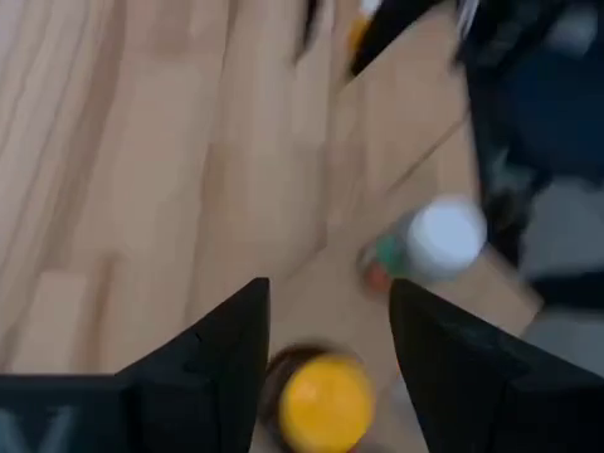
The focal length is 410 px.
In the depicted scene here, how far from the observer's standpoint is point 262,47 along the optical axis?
1.707 ft

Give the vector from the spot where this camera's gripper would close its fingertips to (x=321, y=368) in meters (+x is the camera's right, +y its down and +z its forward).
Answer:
(0.001, 0.057, 0.111)

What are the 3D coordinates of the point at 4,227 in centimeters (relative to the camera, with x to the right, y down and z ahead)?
(-27.8, 0.1, 37.5)

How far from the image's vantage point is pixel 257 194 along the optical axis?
0.45 meters

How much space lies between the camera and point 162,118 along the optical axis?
45.2cm

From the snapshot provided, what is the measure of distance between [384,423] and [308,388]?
172 mm

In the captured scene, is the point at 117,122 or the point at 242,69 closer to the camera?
the point at 117,122

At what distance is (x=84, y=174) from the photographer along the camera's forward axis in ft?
1.34

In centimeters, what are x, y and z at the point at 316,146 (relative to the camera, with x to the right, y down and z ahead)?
(1.7, -9.5, 48.6)

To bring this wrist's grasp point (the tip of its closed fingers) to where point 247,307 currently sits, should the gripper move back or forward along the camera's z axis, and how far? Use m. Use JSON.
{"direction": "back", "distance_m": 0.025}

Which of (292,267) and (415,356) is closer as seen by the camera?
(415,356)

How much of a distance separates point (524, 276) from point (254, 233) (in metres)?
0.30

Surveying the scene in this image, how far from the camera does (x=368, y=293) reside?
15.21 inches

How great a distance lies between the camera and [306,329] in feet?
1.18

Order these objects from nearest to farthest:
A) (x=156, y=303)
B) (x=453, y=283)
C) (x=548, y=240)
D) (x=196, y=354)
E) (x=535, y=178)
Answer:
(x=196, y=354)
(x=156, y=303)
(x=453, y=283)
(x=535, y=178)
(x=548, y=240)

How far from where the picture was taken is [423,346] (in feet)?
0.28

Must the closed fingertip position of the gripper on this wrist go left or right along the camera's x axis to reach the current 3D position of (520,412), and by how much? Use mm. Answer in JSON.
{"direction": "right", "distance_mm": 21}

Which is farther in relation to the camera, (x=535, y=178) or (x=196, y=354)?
(x=535, y=178)

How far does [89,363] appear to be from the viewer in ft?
1.15

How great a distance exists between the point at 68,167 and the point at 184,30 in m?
0.23

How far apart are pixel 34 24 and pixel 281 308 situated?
0.43 meters

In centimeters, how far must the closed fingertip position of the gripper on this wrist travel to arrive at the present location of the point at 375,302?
28.7

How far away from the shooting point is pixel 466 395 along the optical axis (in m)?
0.07

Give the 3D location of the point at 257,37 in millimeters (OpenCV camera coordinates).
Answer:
(-58, -244, 524)

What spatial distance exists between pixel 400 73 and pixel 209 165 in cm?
29.9

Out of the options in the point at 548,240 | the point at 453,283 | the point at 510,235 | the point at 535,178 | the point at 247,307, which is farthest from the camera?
the point at 548,240

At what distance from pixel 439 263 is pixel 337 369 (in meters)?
0.12
